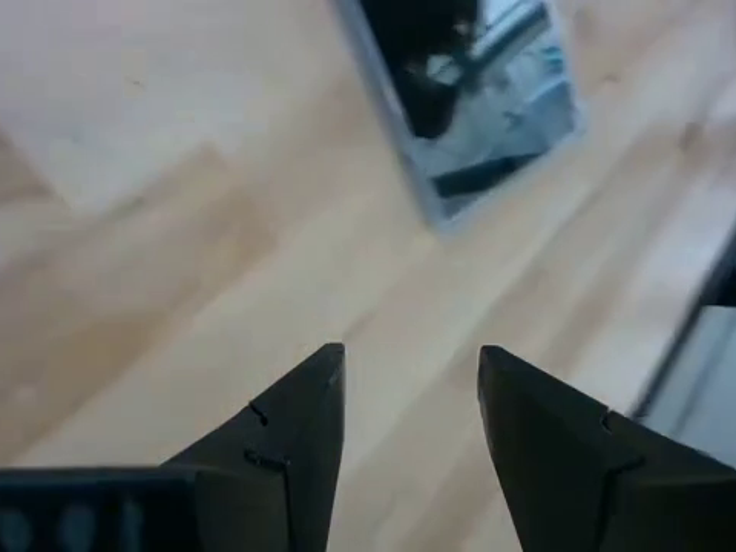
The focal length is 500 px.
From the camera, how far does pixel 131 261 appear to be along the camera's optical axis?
15.7cm

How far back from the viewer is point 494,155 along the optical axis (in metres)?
0.250

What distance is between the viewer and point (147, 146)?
0.160 meters

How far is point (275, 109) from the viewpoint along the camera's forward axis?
0.184 m

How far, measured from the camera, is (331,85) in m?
0.197

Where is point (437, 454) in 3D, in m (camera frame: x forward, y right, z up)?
(0.232, 0.033, -0.084)

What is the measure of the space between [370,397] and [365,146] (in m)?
0.105

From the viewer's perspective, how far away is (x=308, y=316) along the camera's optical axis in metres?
0.193

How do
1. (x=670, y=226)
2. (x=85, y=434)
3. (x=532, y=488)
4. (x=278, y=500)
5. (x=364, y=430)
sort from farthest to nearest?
(x=670, y=226) > (x=364, y=430) > (x=85, y=434) > (x=532, y=488) > (x=278, y=500)

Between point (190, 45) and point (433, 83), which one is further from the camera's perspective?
point (433, 83)

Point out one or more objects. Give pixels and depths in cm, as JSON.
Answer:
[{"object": "case", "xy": [486, 115], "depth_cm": 24.7}]

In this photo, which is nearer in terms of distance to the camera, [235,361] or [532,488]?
[532,488]

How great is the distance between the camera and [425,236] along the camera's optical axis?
0.225m

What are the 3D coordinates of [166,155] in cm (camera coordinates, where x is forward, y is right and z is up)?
(16.3, -6.6, 3.9)

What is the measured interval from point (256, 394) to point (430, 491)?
102 mm

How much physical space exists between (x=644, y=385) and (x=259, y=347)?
285 mm

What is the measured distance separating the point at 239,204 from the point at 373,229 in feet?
0.190

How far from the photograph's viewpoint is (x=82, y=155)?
14.9 cm
